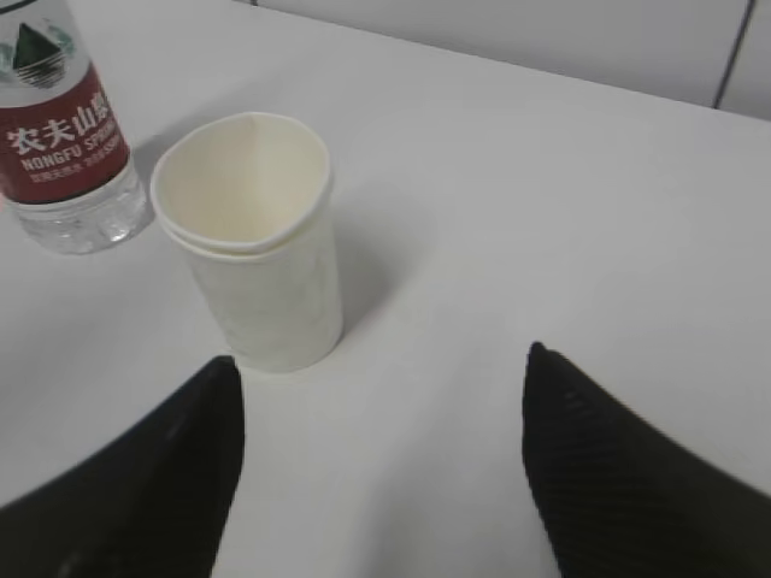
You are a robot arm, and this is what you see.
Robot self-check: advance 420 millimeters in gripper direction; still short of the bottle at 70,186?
No

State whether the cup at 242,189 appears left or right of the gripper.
left

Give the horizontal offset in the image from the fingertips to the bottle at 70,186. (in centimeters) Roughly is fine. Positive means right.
-15

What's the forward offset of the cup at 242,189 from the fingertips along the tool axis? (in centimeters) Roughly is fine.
14

